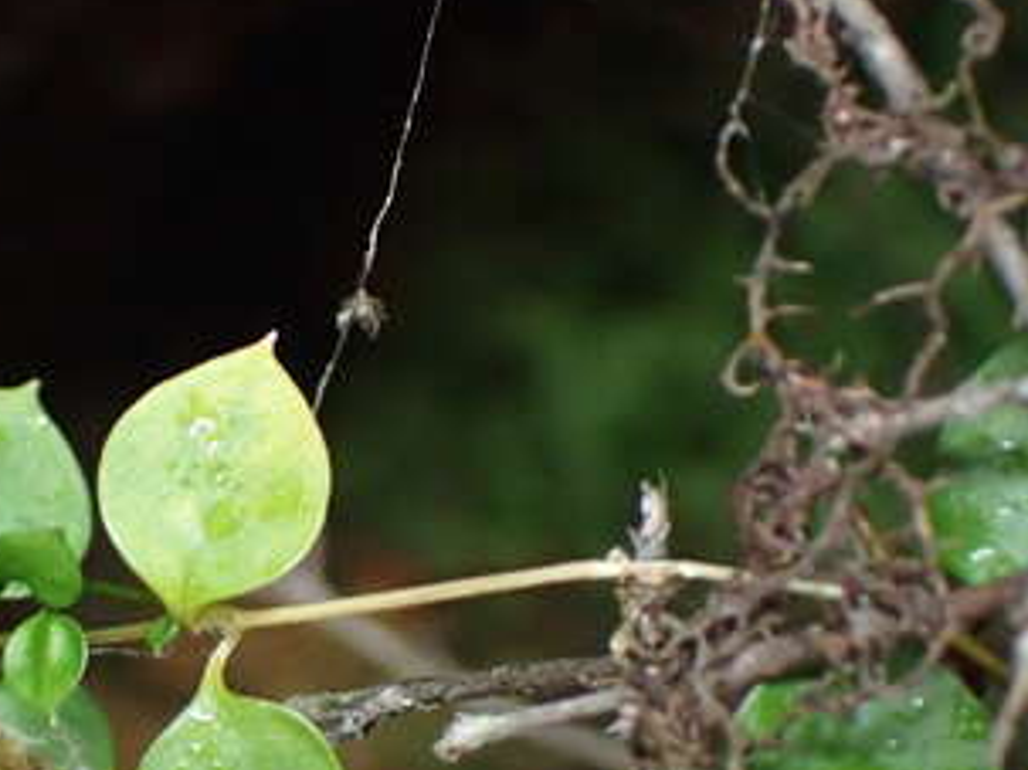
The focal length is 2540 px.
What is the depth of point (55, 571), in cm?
9.1
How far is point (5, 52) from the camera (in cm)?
14.3
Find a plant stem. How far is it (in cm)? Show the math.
Location: (503, 588)
Opposite edges: (225, 615), (836, 588)
Span in the image = √((836 - 225)² + (615 - 588)²) = 612 px
Real span ≈ 2.2 cm
Distance from the camera = focal length · real span / span in the image = 2540 · 2.2 / 612 = 9.1 cm
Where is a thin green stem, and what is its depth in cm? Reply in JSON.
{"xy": [212, 622], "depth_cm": 9.2}
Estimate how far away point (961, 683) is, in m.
0.083
